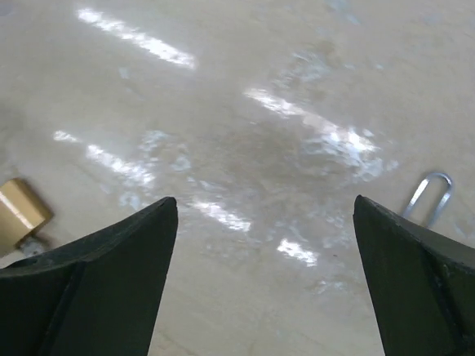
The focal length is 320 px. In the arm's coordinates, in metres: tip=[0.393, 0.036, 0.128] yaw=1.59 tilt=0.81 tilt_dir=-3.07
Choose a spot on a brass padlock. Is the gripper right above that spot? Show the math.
Brass padlock: pixel (24, 213)
Going straight down, the gripper lands at: (273, 177)
Error right in the image ≈ -0.207 m
Error up in the image ≈ -0.030 m
Image right, in the arm's axes = (cos(yaw), sin(yaw)) = (cos(1.59), sin(1.59)) = (-0.019, 1.000)
Image up, in the arm's axes = (-sin(yaw), cos(yaw)) = (-1.000, -0.019)
Move = error right · image right + error up · image up = -0.207 · (-0.019, 1.000) + (-0.030) · (-1.000, -0.019) = (0.034, -0.206) m
Target = tip + move = (0.393, 0.036) + (0.034, -0.206) = (0.427, -0.170) m
Length of the move = √(0.034² + (-0.206)²) = 0.209 m
Lined up (within 0.02 m)? 0.209 ≥ 0.02, so no
